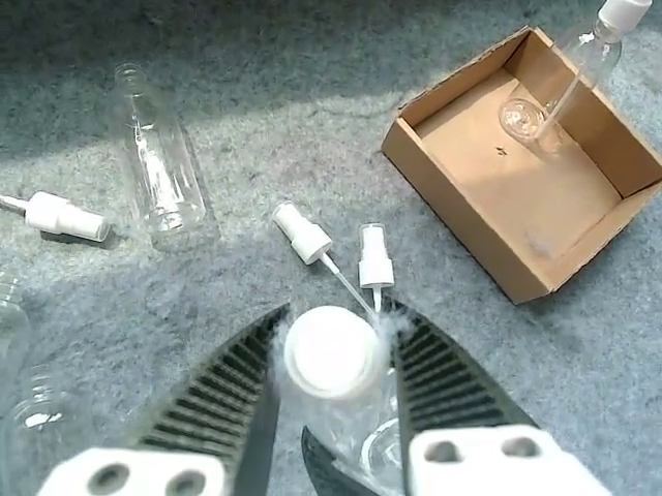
In this photo, of pixel column 23, row 375 and pixel column 594, row 410, the one closer to the camera is pixel column 23, row 375.
Ranking the bare bottle at column 160, row 172 and pixel column 645, row 264 by depth, the farther comes out as pixel column 645, row 264.
Pixel column 594, row 410 lies at a distance from the bare bottle at column 160, row 172 of about 0.34 meters.
Measured from the camera, pixel column 348, row 337 is 0.11 meters away.
Weighing pixel column 127, row 324 against pixel column 412, row 273 for camera distance, the nearer is pixel column 127, row 324.
Looking through the camera, pixel column 655, row 155 is about 0.34 meters away.
